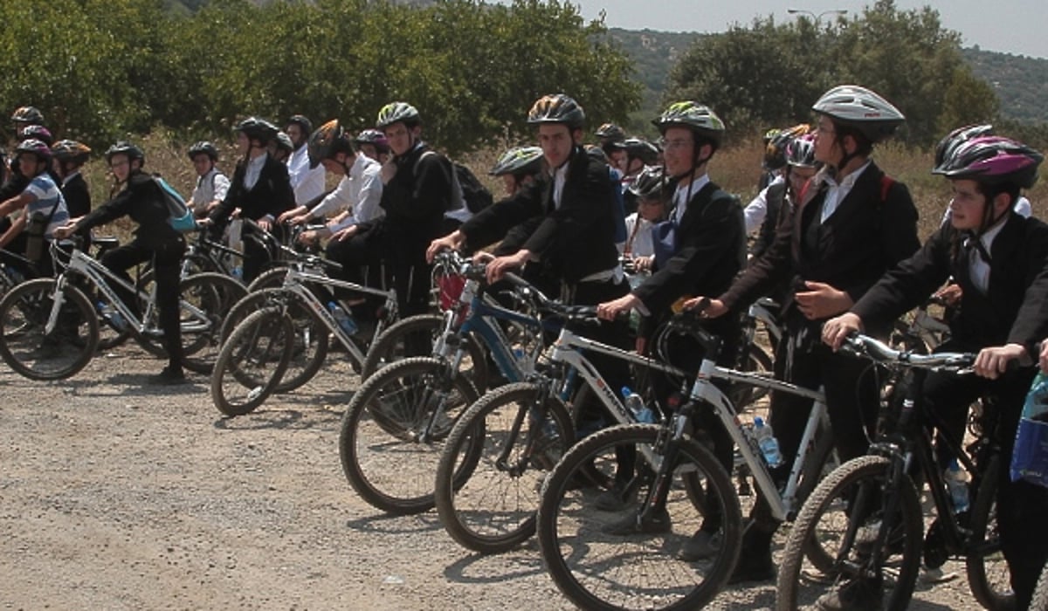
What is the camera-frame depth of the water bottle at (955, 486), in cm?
511.3
